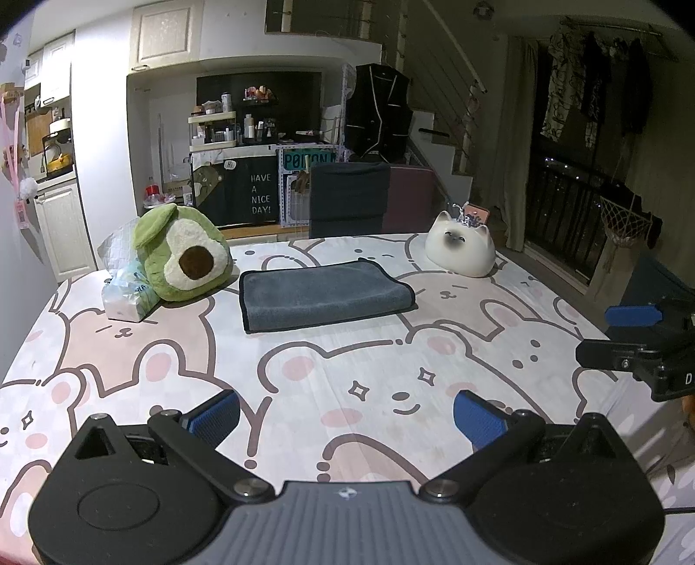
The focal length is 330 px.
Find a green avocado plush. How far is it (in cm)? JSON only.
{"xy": [183, 257], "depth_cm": 52.5}
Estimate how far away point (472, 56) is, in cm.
203.6
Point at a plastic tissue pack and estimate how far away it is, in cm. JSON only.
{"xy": [124, 294], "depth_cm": 46.9}
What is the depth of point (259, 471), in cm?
31.1
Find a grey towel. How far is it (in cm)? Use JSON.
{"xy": [324, 294], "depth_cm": 58.2}
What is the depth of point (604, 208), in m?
1.47
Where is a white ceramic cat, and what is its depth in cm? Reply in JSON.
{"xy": [463, 250], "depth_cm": 68.2}
